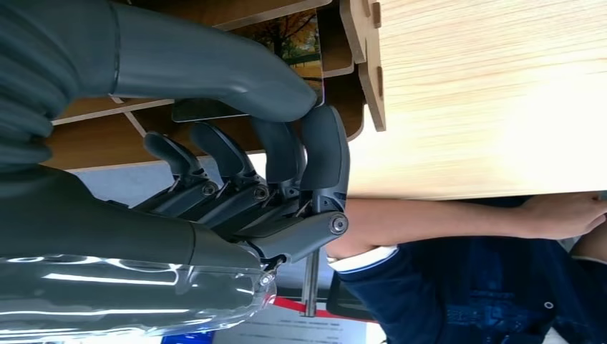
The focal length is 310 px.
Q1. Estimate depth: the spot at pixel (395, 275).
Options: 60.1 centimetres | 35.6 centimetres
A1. 60.1 centimetres

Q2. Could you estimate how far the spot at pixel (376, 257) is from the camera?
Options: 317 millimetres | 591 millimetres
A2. 591 millimetres

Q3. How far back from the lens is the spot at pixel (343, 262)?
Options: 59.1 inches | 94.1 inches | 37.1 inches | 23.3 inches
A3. 23.3 inches

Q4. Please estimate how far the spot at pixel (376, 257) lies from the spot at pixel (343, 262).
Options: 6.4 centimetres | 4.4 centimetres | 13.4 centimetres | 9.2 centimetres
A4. 6.4 centimetres

